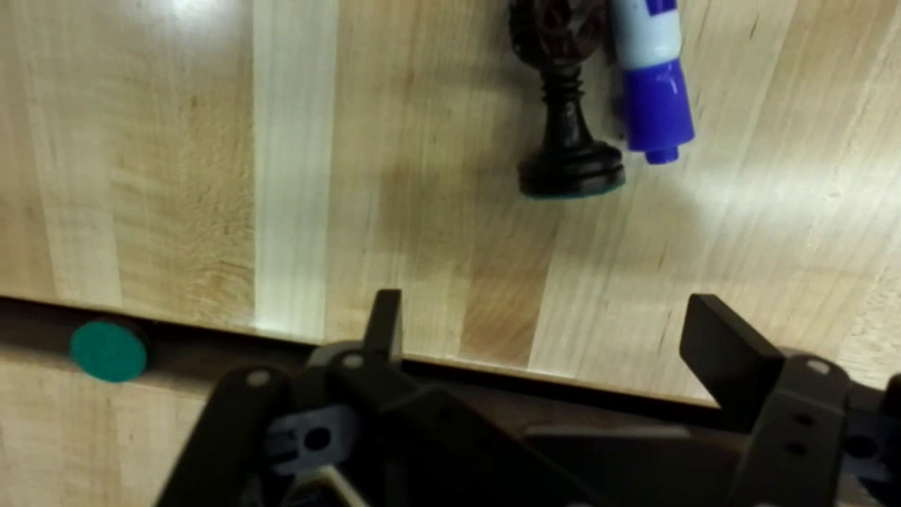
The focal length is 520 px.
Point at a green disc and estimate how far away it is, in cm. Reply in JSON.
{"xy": [110, 351], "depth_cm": 19.8}
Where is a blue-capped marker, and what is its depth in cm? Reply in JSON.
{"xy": [659, 106], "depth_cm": 14.3}
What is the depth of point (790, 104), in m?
0.156
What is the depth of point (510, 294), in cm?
18.3
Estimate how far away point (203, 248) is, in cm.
18.6
